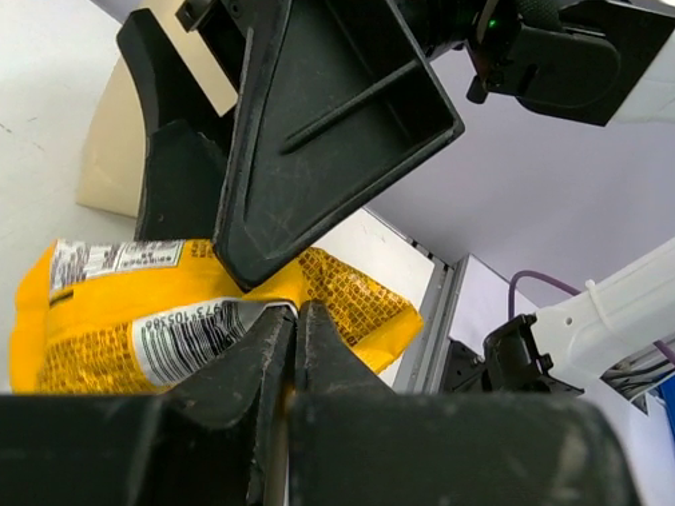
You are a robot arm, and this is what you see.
Q: Camera-wise, the spot at pixel [305, 310] or the spot at pixel [389, 406], which is closer?
A: the spot at pixel [389, 406]
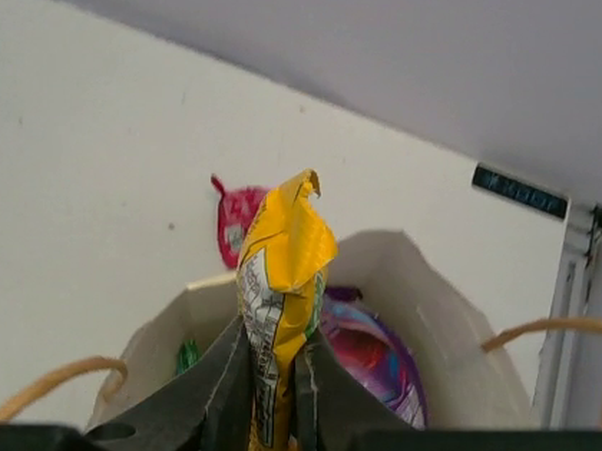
Q: Camera-wise, the spot at pixel [251, 16] or the spot at pixel [122, 334], which is closer?
A: the spot at pixel [122, 334]
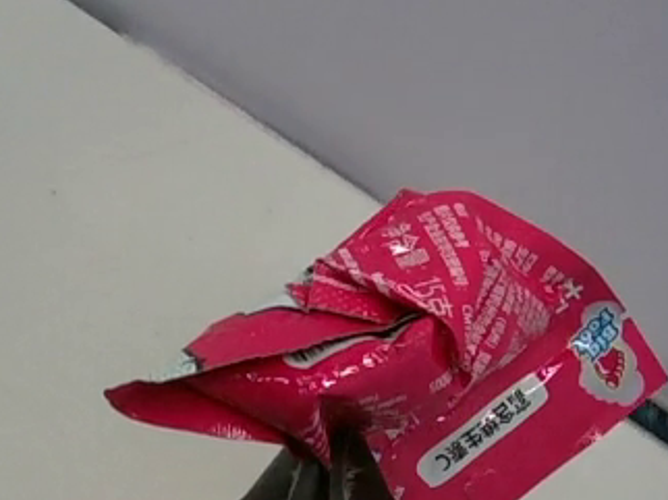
Q: Camera-wise, the spot at pixel [666, 405] or the spot at pixel [644, 235], which is closer?
A: the spot at pixel [644, 235]
